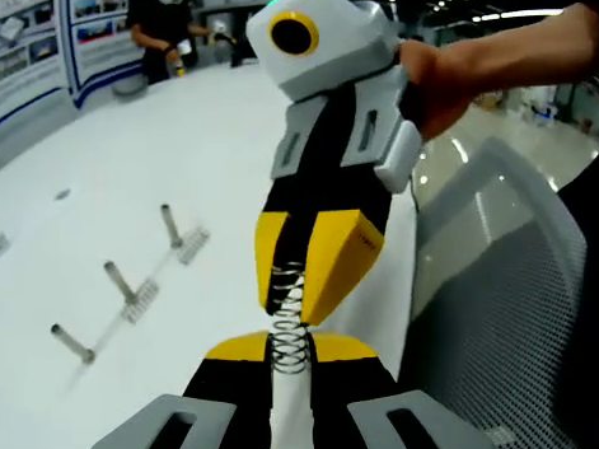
Can you tell how far the surface at (377, 130) is from the camera?

111 millimetres

Can you tell how far the surface at (113, 307) is from the camera?

228 millimetres

Can you tell how far the surface at (122, 223) is from the camera?

326 millimetres

Can you tell how far the surface at (182, 71) is from the camera?

1177 millimetres

Can you tell how far the surface at (80, 297) is from the camera?

228 millimetres

Can you tell how far the surface at (197, 352) is from the camera?

208 millimetres

I'm wondering how far the surface at (80, 297) is from the surface at (122, 223).

132 millimetres

I'd like to know the distance between the surface at (113, 307) and the surface at (169, 288).

70 millimetres

